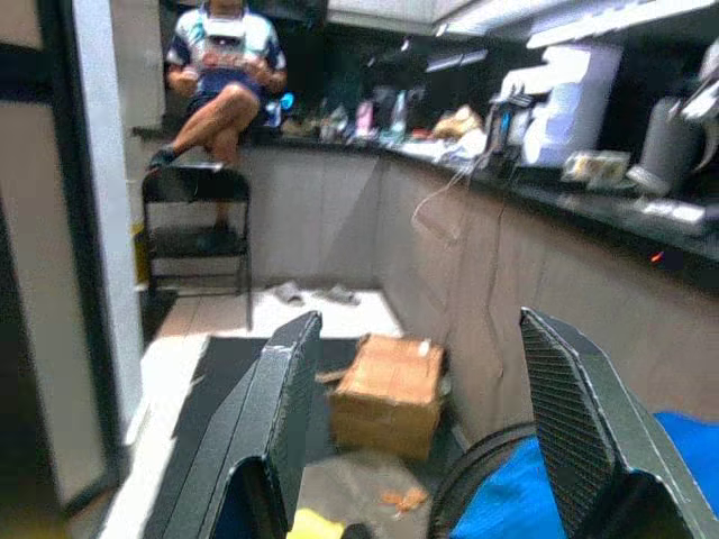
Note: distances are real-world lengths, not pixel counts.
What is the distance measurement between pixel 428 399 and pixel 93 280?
82.4 centimetres

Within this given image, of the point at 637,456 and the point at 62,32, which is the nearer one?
the point at 637,456

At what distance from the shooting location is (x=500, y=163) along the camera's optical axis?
1.180 m

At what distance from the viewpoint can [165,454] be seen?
116.6 centimetres

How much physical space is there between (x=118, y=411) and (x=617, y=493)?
45.32 inches

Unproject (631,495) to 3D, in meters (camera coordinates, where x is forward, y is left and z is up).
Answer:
(0.067, -0.040, -0.033)

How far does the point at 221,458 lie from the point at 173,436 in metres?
1.320

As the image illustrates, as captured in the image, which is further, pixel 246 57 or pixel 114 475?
pixel 246 57

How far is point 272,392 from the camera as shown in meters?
0.078

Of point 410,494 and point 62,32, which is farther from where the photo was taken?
point 410,494

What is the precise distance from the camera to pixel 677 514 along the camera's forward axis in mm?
62

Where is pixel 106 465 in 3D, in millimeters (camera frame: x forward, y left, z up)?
(1027, 576, -442)

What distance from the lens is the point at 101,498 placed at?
3.368ft

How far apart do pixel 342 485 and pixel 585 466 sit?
1.162 m

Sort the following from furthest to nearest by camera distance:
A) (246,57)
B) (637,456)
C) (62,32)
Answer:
(246,57) → (62,32) → (637,456)

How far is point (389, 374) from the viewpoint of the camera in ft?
4.157

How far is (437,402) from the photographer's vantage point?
1.211 metres

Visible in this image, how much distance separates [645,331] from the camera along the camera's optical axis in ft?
2.343

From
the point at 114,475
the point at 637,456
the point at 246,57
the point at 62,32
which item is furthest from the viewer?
the point at 246,57

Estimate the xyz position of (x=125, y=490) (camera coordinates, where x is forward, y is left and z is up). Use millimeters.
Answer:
(1059, 550, -514)

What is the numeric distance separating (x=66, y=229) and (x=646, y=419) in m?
0.996

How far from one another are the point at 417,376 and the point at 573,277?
0.539 m

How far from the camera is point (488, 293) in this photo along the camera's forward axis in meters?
1.205
